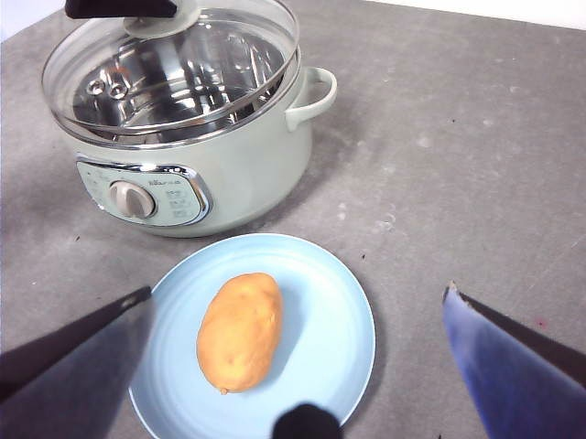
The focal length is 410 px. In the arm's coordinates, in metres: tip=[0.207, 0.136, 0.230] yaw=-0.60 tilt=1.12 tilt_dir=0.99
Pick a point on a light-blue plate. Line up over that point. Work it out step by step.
Light-blue plate: at (324, 354)
Where the gripper would land: below the image
Gap right in the image ≈ 0.014 m
Gap up in the image ≈ 0.077 m
Image right, in the arm's axes = (cos(yaw), sin(yaw)) = (cos(-0.60), sin(-0.60)) = (0.825, -0.565)
Image up, in the arm's axes = (-sin(yaw), cos(yaw)) = (0.565, 0.825)
Move = gap right × image right + gap up × image up = 0.014 × (0.825, -0.565) + 0.077 × (0.565, 0.825) = (0.055, 0.056) m
Target = tip + move = (0.207, 0.136) + (0.055, 0.056) = (0.262, 0.192) m
Distance to move = √(0.055² + 0.056²) = 0.078 m
Already lined up (within 0.02 m)? 0.078 ≥ 0.02, so no
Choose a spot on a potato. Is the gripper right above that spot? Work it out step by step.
Potato: at (239, 334)
Where the gripper would land: below the image
Gap right in the image ≈ -0.049 m
Gap up in the image ≈ 0.070 m
Image right, in the arm's axes = (cos(yaw), sin(yaw)) = (cos(-0.60), sin(-0.60)) = (0.825, -0.565)
Image up, in the arm's axes = (-sin(yaw), cos(yaw)) = (0.565, 0.825)
Move = gap right × image right + gap up × image up = -0.049 × (0.825, -0.565) + 0.070 × (0.565, 0.825) = (-0.001, 0.085) m
Target = tip + move = (0.207, 0.136) + (-0.001, 0.085) = (0.206, 0.221) m
Distance to move = √((-0.001)² + 0.085²) = 0.085 m
Lined up (within 0.02 m)? 0.085 ≥ 0.02, so no
